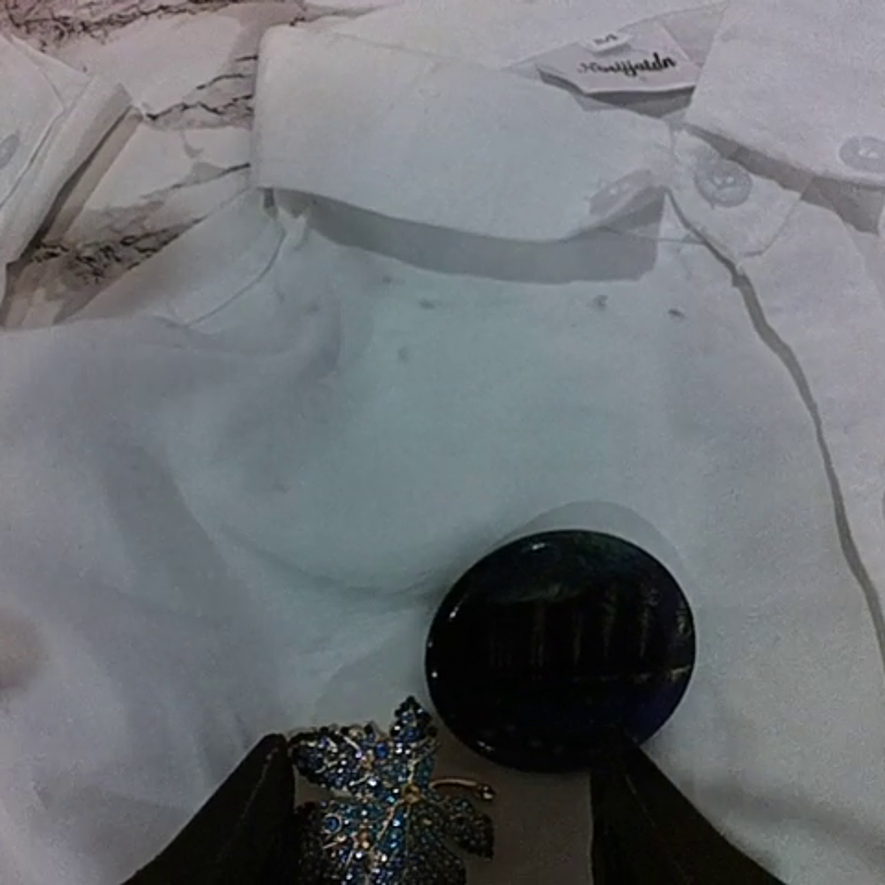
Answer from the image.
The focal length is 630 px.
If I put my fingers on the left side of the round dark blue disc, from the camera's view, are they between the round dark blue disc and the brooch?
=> Yes.
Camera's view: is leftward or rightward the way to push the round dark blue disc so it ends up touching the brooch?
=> Leftward.
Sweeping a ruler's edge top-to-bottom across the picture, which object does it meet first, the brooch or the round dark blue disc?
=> The round dark blue disc.
